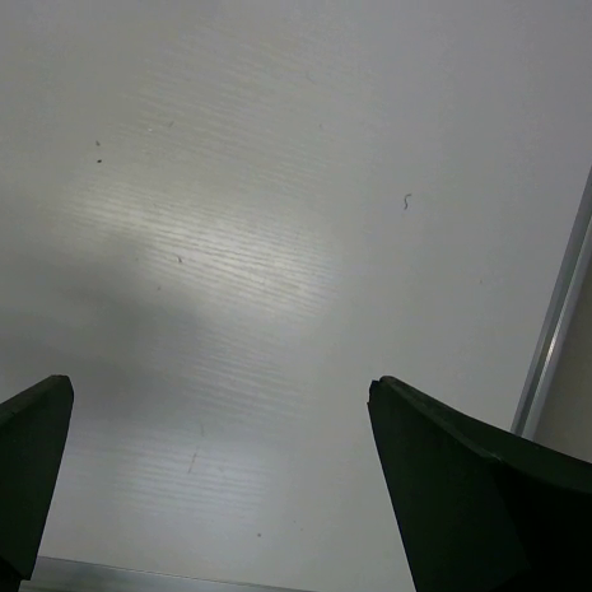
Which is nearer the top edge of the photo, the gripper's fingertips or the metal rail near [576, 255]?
the metal rail near [576, 255]

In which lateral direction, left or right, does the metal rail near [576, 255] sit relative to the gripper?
right

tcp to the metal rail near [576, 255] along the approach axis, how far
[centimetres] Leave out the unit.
17.3

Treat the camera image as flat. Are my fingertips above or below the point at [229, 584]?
above

